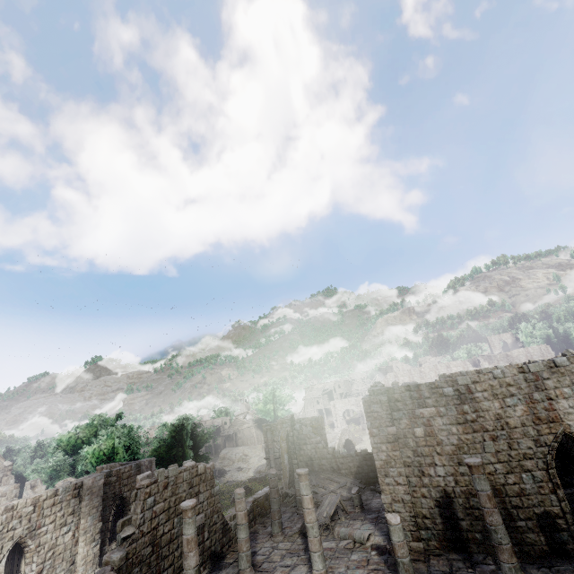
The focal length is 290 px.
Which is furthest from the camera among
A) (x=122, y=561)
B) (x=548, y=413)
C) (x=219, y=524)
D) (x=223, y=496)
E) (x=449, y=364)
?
(x=449, y=364)

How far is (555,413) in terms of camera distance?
40.4ft

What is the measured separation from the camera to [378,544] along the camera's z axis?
13.7m

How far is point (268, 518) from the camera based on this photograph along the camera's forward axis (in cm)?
1897

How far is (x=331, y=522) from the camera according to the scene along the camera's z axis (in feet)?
55.9

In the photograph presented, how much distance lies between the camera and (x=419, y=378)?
5788cm

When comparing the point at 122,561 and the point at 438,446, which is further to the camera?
the point at 438,446

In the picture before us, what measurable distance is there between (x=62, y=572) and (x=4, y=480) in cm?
2094

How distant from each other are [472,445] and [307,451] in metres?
15.3

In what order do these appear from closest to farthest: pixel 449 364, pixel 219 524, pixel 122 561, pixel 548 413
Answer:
pixel 122 561
pixel 548 413
pixel 219 524
pixel 449 364

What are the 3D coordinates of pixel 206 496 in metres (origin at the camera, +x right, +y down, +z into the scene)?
(-4.27, 11.13, 15.25)

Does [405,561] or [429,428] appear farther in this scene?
[429,428]

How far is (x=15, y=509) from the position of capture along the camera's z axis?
56.1 feet

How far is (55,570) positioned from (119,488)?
537 centimetres

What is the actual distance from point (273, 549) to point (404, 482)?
7.81 metres

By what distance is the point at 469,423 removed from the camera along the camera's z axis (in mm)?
13398

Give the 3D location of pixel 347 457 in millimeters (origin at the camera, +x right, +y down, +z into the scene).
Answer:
(4980, 14055, 23609)

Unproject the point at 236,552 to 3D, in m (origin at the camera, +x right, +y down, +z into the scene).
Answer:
(-2.68, 14.08, 15.20)

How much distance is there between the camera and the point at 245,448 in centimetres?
6675

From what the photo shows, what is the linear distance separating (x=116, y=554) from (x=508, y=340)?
3654 inches

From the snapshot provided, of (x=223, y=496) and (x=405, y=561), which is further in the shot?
(x=223, y=496)

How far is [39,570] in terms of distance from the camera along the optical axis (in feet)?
56.9

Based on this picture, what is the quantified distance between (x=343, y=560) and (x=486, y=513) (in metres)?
6.82
